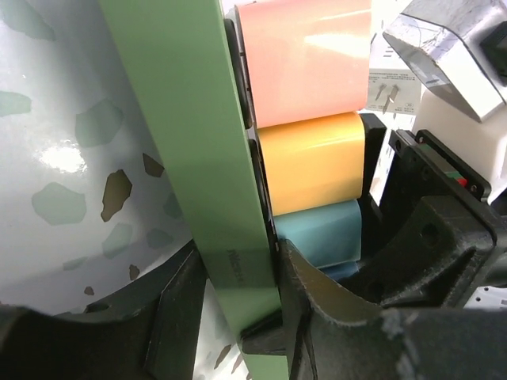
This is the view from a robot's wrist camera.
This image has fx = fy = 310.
Between the pink plug at (306, 60) and the blue plug at (321, 229), the end-of-arm tool is nearest to the blue plug.
Horizontally, the orange plug at (312, 161) is offset from the gripper to the right.
With respect to the fingers, the green power strip at (182, 119) is located on the left.
